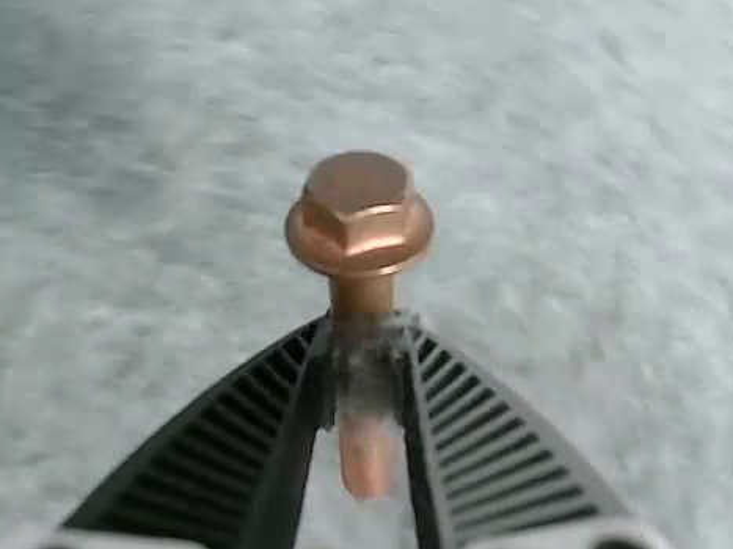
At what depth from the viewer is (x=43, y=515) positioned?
22.4cm

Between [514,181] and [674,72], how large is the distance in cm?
10.4

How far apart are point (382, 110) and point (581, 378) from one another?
0.14m

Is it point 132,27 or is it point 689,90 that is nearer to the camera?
point 132,27

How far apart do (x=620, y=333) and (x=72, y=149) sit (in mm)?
225

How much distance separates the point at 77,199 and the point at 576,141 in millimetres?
203

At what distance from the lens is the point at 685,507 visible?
29.6 centimetres

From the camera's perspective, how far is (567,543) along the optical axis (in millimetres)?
79

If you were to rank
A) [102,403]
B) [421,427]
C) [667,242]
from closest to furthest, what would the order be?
[421,427] < [102,403] < [667,242]

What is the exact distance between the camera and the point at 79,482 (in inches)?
8.99

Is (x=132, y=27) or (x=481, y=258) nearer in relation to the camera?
(x=132, y=27)

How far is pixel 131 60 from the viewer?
25.2cm

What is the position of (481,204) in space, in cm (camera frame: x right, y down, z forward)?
(4.7, -2.9, 28.7)

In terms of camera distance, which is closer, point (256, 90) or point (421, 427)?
point (421, 427)

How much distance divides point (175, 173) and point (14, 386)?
3.42 inches

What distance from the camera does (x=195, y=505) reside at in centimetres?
9.0

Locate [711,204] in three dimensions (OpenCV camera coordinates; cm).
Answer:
(15.8, -3.2, 32.3)

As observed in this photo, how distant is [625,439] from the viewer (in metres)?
0.29

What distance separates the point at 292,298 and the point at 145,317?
5.1 cm

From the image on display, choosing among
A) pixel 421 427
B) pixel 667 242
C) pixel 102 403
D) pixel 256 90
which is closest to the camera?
pixel 421 427

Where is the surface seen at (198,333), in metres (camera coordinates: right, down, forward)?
(-0.058, 0.020, 0.246)

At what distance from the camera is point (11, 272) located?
23.1 cm

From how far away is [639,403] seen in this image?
0.973 ft
